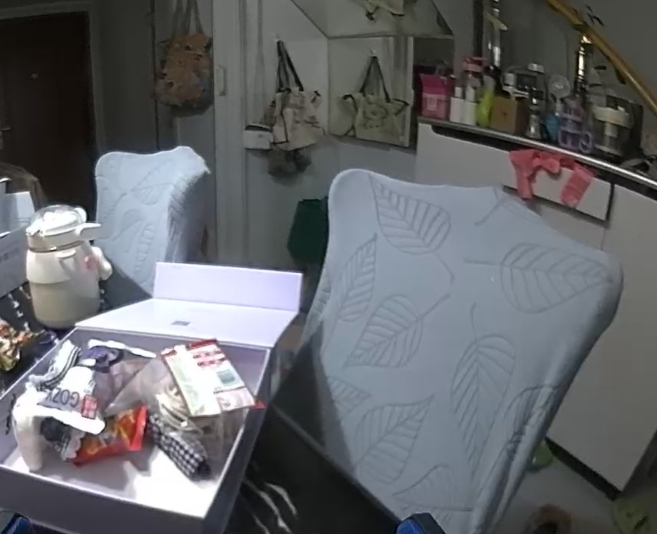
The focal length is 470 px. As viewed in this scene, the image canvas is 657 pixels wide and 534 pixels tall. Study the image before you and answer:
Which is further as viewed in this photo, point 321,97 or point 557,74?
point 321,97

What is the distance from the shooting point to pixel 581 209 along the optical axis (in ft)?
4.342

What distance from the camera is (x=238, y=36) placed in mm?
1978

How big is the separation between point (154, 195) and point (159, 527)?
0.682 m

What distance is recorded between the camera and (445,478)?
1.779 ft

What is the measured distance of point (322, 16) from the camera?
7.369ft

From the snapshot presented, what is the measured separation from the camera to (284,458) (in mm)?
394

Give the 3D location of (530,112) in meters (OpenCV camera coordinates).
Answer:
(0.739, -0.579, 1.541)

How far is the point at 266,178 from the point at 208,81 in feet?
1.836

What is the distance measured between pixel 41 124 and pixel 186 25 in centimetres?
188.4

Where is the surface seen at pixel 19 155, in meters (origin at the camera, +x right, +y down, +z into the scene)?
(-2.395, -1.052, 3.211)

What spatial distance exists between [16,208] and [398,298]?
27.21 inches

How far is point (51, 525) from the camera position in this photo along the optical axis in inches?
10.74

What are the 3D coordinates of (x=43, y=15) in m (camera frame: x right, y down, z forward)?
(-2.078, -2.231, 2.993)

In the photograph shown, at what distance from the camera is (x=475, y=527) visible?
50.3 centimetres

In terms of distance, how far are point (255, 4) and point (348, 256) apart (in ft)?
5.919

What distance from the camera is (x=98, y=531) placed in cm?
26.8

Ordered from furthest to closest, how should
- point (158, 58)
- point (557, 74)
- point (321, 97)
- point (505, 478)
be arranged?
point (158, 58)
point (321, 97)
point (557, 74)
point (505, 478)

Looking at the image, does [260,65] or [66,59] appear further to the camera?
[66,59]

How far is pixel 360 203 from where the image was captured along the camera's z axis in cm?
70.9

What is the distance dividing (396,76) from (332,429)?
95.91 inches

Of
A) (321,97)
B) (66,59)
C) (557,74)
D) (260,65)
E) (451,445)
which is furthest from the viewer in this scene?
(66,59)

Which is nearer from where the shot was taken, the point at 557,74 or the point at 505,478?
the point at 505,478
